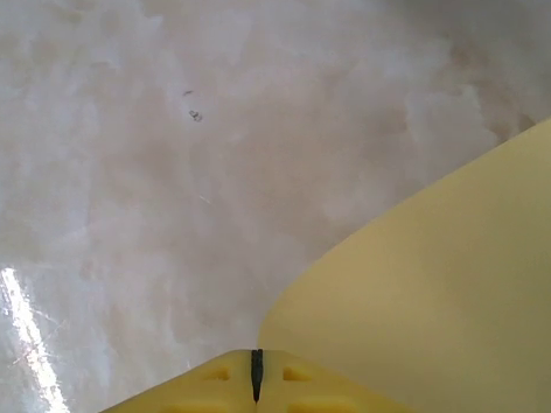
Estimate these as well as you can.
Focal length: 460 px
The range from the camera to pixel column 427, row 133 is 168 millimeters.
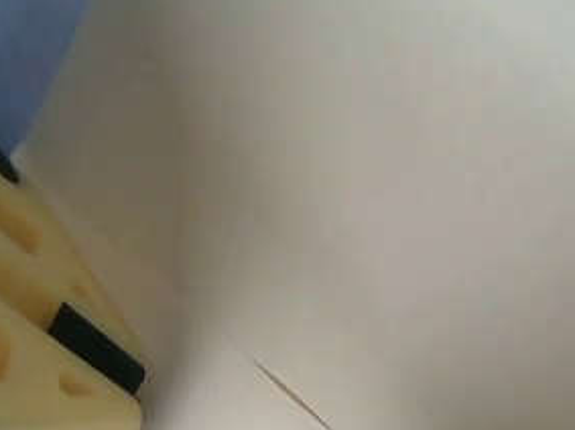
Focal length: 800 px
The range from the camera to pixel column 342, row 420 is 106 millimeters.
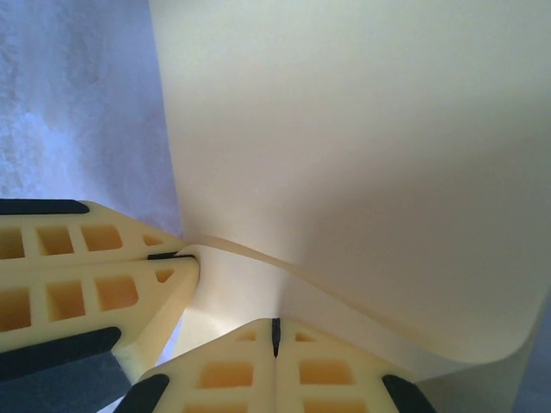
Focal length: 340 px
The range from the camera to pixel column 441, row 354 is 66 millimeters.
